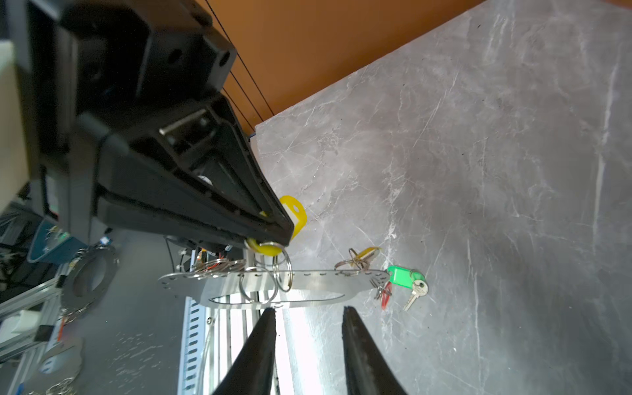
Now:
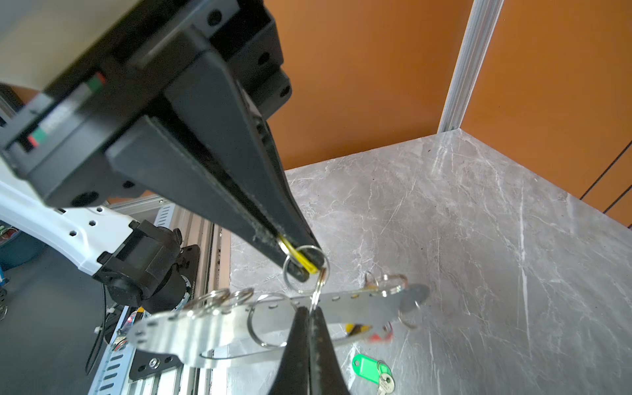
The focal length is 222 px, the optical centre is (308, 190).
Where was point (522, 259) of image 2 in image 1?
[603, 142]
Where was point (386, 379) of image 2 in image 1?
[419, 284]
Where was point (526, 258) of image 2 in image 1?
[609, 141]
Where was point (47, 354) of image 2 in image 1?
[152, 286]
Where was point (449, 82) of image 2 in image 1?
out of view
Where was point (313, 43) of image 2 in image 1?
out of view
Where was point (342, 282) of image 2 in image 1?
[372, 204]
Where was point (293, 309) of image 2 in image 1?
moved
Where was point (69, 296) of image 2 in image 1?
[153, 246]
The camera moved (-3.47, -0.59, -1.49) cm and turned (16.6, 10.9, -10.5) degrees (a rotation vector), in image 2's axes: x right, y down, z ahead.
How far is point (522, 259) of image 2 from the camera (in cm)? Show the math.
In image 1: (603, 142)
Lens distortion: small
With the camera's turn undone = (603, 142) rotated by (-16.6, -10.9, 10.5) degrees = (509, 251)
Shift in x = 509 - 522 = -13 px
Pixels from centre = 509 - 308 = 201 px
Depth = (focal length · move right - pixels from centre · move ahead) / shift = (222 · (-3.47) - 201 · (-1.49)) / (-13) = (-770.34 - (-299.49)) / (-13) = -470.85 / (-13) = 36.2 cm
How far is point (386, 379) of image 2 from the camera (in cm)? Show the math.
In image 1: (419, 284)
Lens distortion: small, but non-square pixels can throw off triangulation
Depth ≈ 27.5 cm
